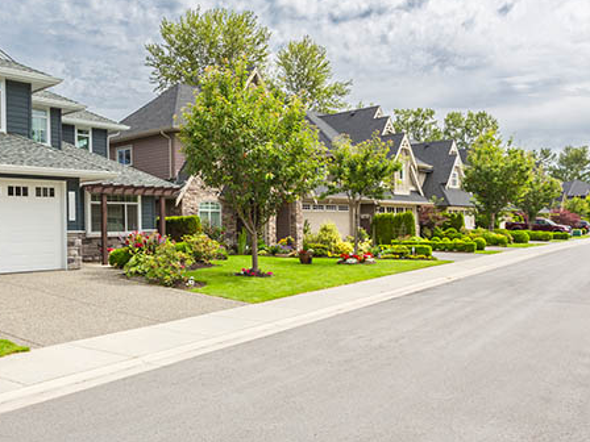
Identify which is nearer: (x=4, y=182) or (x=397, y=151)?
(x=4, y=182)

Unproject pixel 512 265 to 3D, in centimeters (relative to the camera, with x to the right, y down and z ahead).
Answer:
(866, 181, 2361)

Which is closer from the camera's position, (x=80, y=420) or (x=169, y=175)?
(x=80, y=420)

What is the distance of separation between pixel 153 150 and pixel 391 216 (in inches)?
575

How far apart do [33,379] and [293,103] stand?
12.8 metres

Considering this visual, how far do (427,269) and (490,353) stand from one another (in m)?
13.4

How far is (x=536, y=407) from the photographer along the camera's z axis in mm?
5709

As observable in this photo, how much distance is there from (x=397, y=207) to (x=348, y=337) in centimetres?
2987

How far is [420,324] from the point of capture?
10.2m

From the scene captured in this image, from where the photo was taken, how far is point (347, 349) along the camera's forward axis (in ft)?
26.6

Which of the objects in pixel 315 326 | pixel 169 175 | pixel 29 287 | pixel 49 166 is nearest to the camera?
pixel 315 326

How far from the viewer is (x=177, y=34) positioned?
43.5 meters

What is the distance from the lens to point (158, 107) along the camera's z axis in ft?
91.5

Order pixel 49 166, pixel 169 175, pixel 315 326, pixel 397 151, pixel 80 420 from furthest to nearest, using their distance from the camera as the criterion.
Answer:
pixel 397 151 → pixel 169 175 → pixel 49 166 → pixel 315 326 → pixel 80 420

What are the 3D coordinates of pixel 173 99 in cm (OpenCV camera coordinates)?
(-618, -614, 2751)

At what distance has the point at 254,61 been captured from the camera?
44701 millimetres

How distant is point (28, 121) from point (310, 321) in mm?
12542

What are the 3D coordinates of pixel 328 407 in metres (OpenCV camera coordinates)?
(0.32, 1.84, 5.48)

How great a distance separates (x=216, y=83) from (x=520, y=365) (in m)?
12.3

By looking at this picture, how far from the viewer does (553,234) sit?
1908 inches

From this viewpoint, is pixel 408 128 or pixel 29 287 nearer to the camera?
pixel 29 287

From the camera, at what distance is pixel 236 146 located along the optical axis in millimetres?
16249

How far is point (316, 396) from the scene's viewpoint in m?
5.80
